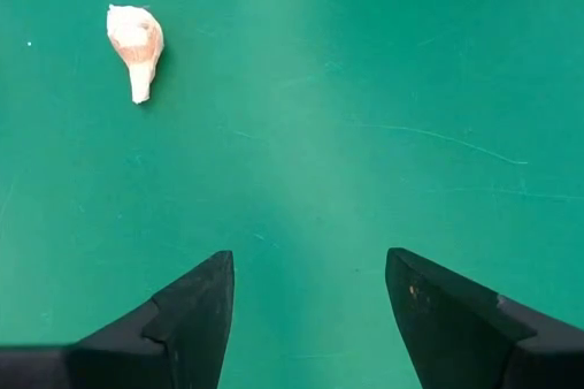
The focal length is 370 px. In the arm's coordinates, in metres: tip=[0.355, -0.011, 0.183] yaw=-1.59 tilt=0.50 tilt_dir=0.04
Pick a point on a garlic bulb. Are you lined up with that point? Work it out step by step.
Garlic bulb: pixel (133, 28)
Spot straight below the gripper: (288, 261)
Gap right in the image ≈ -0.112 m
Gap up in the image ≈ 0.168 m
Image right, in the arm's axes = (cos(yaw), sin(yaw)) = (cos(-1.59), sin(-1.59)) = (-0.019, -1.000)
Image up, in the arm's axes = (-sin(yaw), cos(yaw)) = (1.000, -0.019)
Move = gap right * image right + gap up * image up = -0.112 * (-0.019, -1.000) + 0.168 * (1.000, -0.019) = (0.170, 0.109) m
New position = tip + move = (0.355, -0.011) + (0.170, 0.109) = (0.525, 0.098) m
Length of the move = sqrt(0.170^2 + 0.109^2) = 0.202 m
Lined up (within 0.02 m)? 0.202 >= 0.02, so no
